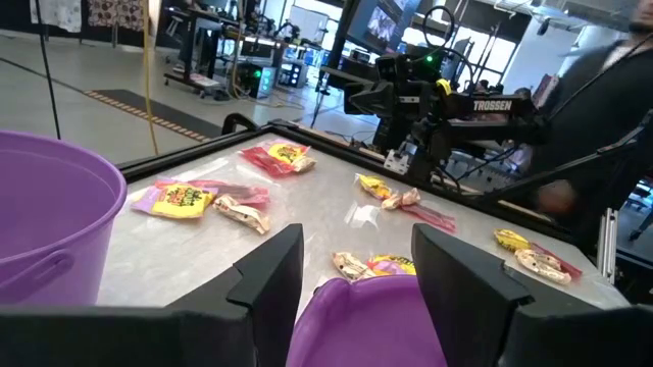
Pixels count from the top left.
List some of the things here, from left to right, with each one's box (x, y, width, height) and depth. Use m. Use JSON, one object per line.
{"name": "purple bucket", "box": [0, 132, 127, 174], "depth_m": 0.227}
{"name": "crumpled snack wrapper", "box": [131, 180, 87, 39], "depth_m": 0.395}
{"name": "pink candy package", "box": [188, 180, 82, 26], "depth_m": 0.471}
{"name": "crumpled snack wrapper", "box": [213, 195, 57, 39], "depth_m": 0.413}
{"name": "pink candy package", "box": [241, 147, 53, 30], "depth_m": 0.611}
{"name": "yellow candy bag", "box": [267, 143, 41, 21], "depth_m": 0.662}
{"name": "crumpled snack wrapper", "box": [333, 252, 43, 29], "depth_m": 0.377}
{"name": "computer monitor", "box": [348, 0, 71, 55], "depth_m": 1.494}
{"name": "crumpled snack wrapper", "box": [357, 174, 36, 26], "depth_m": 0.631}
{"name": "crumpled snack wrapper", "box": [382, 188, 38, 22], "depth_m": 0.618}
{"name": "yellow candy bag", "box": [494, 229, 37, 23], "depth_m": 0.580}
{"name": "crumpled snack wrapper", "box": [515, 250, 56, 34], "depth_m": 0.523}

